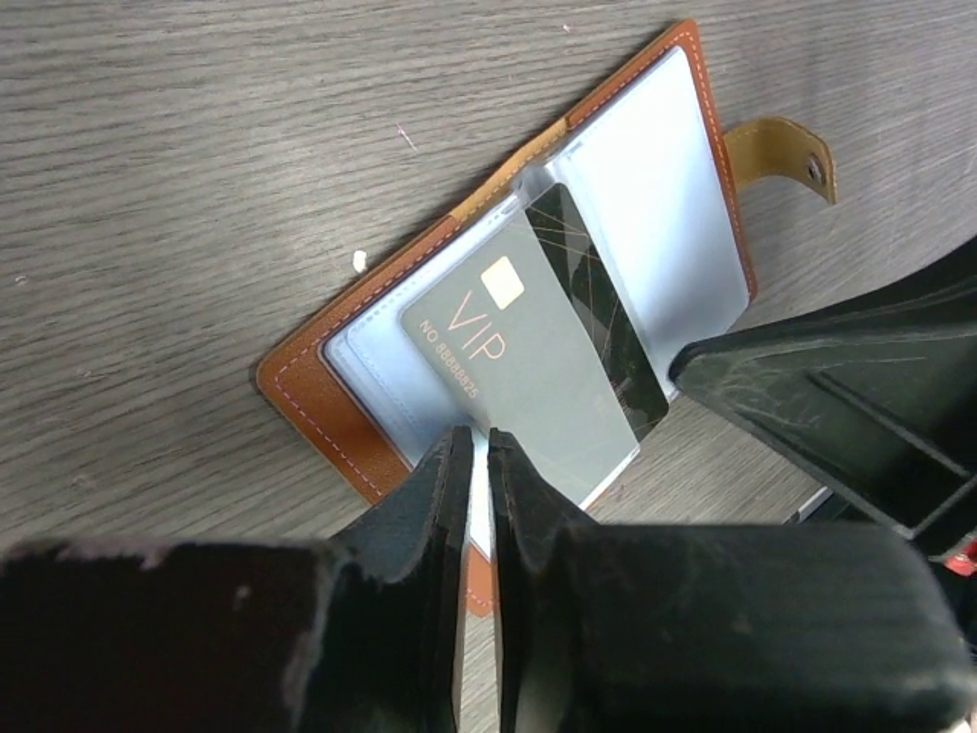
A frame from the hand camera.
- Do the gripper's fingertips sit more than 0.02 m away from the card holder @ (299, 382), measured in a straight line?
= Yes
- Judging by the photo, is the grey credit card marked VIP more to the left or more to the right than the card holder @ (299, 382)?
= right
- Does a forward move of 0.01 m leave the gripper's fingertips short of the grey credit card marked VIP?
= Yes
